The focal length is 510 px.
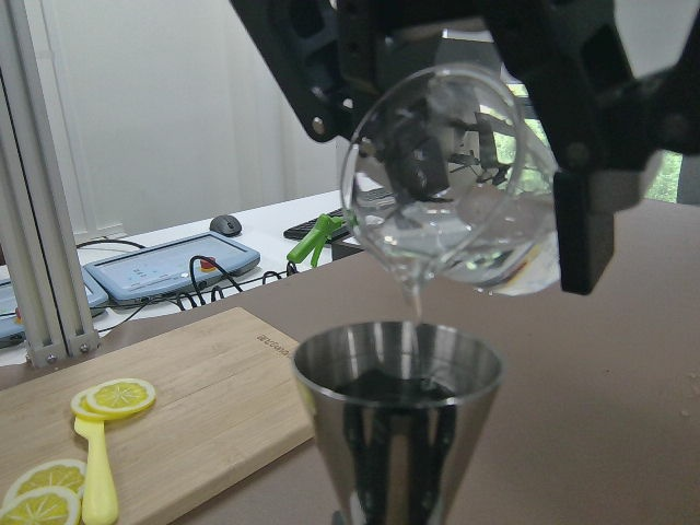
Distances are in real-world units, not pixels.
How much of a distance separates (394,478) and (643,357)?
546 mm

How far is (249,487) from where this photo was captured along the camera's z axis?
39.2cm

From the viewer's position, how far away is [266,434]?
42.1 cm

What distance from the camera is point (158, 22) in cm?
240.4

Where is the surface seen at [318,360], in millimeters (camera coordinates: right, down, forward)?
(-8, 23, 122)

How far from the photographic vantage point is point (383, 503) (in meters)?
0.112

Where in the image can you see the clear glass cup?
(459, 197)

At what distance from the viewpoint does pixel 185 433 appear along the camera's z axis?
1.389 feet

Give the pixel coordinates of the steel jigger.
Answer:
(396, 428)

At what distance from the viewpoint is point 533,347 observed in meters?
0.577

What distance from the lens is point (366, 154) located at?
17.8 cm

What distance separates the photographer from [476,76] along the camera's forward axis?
0.159 meters

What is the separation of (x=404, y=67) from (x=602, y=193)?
7.5cm

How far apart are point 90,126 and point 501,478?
2455 millimetres

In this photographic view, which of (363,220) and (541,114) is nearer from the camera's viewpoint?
(541,114)

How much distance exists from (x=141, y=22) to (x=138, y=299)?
1967 mm

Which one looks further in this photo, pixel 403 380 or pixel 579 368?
pixel 579 368

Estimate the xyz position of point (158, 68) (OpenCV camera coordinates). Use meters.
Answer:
(-0.931, -0.954, 2.457)

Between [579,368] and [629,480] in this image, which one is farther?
[579,368]
